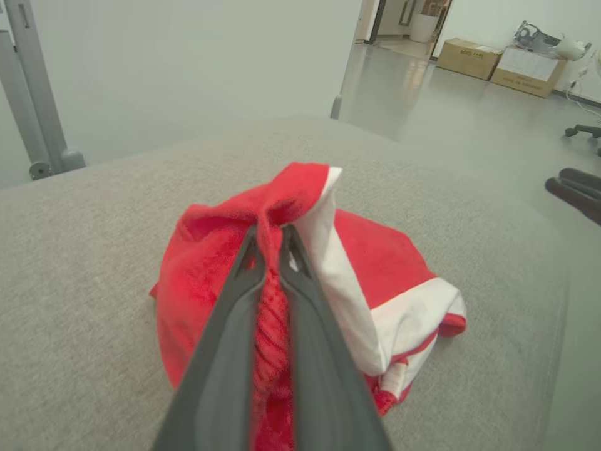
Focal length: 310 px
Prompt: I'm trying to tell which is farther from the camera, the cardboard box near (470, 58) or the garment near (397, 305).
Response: Given the cardboard box near (470, 58) and the garment near (397, 305), the farther one from the lens is the cardboard box.

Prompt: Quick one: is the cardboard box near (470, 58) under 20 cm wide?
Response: No

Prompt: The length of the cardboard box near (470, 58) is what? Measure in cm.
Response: The longest visible dimension of the cardboard box near (470, 58) is 53 cm.

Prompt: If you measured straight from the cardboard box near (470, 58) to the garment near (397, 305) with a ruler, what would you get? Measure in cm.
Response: Taking depth into account, the cardboard box near (470, 58) and the garment near (397, 305) are 382 cm apart.

